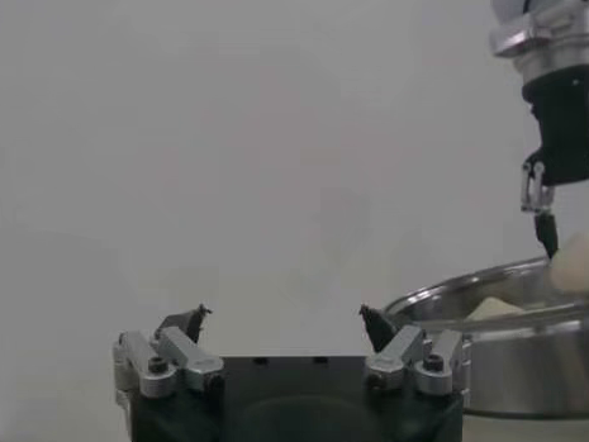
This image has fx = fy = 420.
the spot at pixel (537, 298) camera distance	51 cm
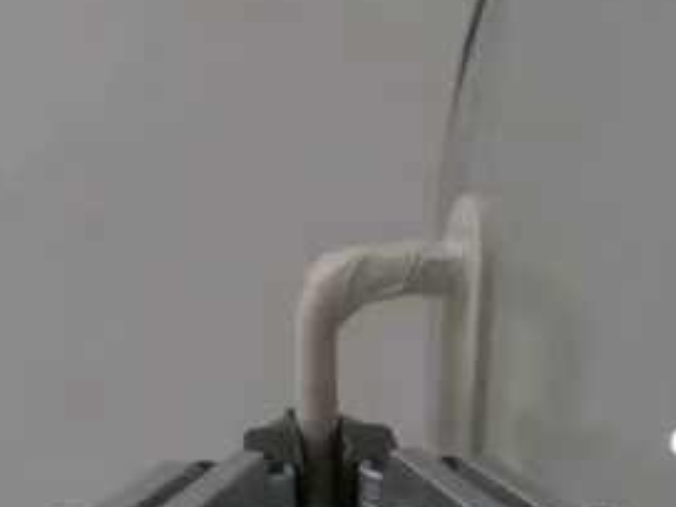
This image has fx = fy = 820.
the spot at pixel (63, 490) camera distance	59 cm
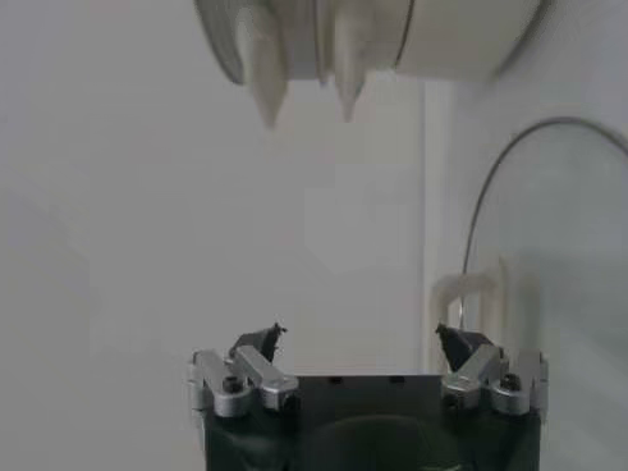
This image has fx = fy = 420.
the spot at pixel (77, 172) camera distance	62 cm
